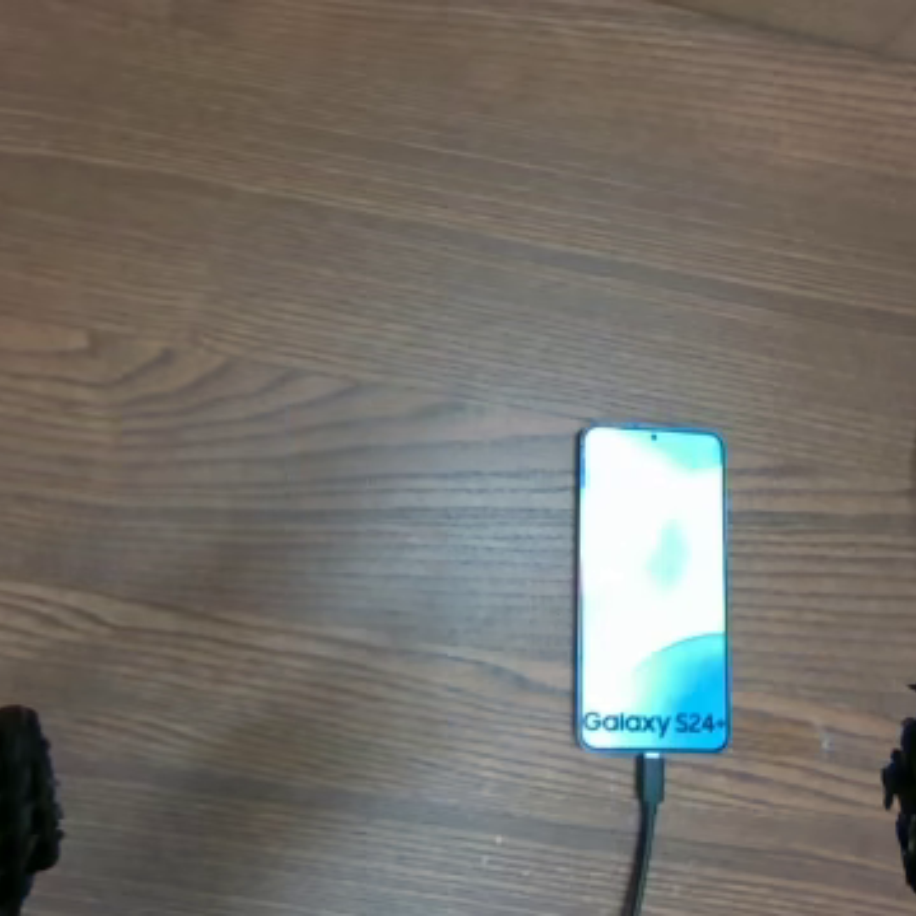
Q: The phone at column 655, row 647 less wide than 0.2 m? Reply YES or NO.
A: YES
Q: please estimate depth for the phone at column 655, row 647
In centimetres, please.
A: 39.9 cm
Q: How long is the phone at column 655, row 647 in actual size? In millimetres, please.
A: 156 mm
